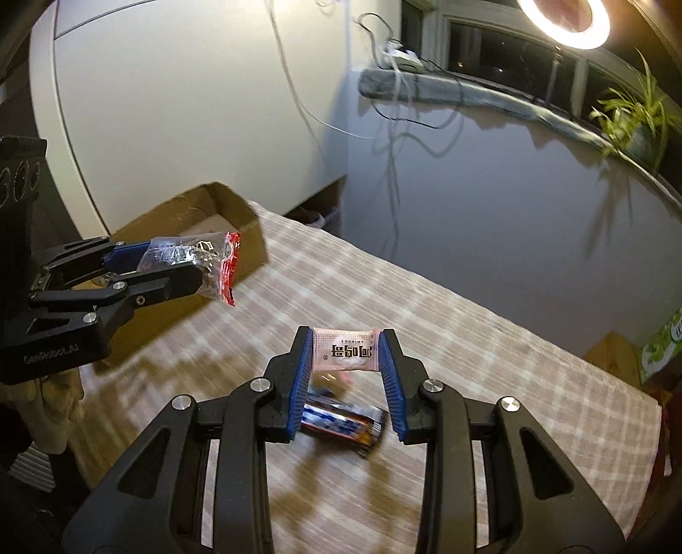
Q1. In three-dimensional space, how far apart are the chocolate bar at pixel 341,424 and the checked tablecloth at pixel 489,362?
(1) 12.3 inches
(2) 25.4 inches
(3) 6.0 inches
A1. 3

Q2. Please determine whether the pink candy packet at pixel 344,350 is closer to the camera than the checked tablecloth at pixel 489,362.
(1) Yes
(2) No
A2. 1

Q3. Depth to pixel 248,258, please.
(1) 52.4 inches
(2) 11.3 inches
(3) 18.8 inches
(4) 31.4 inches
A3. 2

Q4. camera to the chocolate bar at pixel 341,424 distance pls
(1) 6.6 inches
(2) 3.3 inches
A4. 1

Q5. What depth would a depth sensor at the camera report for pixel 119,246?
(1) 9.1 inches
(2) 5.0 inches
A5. 2

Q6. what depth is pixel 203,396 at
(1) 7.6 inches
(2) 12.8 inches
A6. 1

